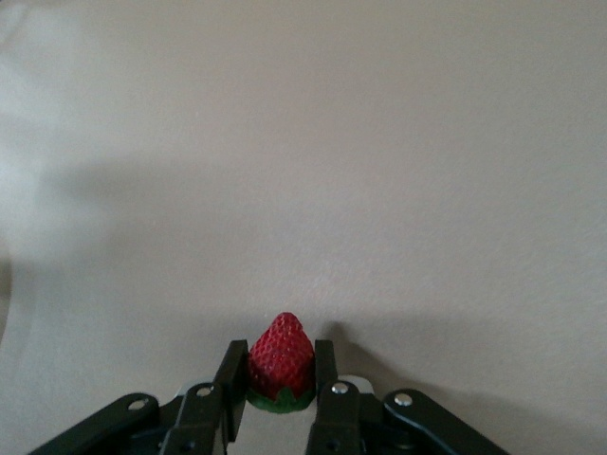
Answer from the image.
Measured along its longest side, the strawberry at x=281, y=357 is about 37 mm.
From the lens, the strawberry at x=281, y=357 is about 137 mm away.
The strawberry at x=281, y=357 has a width of 26 mm.
